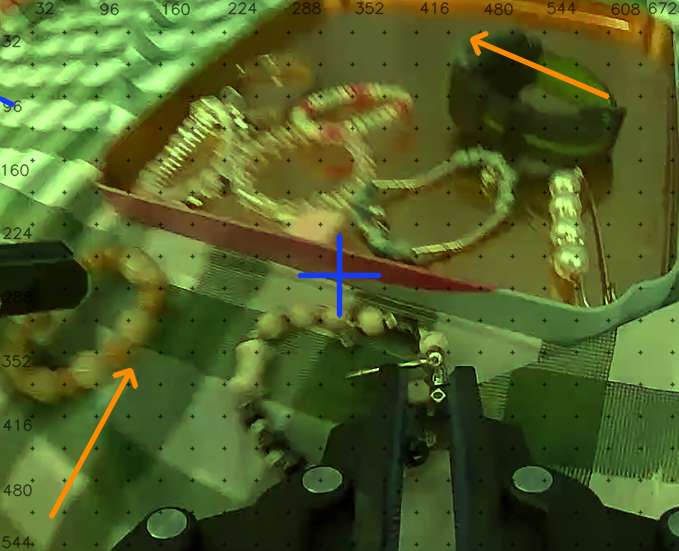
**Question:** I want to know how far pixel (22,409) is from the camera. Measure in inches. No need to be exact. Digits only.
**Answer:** 6

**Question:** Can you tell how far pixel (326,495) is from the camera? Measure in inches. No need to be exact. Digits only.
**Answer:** 3

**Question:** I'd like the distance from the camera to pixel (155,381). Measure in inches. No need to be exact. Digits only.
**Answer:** 6

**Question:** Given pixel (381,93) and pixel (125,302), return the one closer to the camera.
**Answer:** pixel (125,302)

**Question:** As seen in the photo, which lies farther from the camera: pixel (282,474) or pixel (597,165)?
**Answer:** pixel (597,165)

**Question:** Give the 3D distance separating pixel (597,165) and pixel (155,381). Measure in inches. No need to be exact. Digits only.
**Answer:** 7

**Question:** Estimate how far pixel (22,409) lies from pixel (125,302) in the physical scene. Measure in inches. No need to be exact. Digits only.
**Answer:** 2

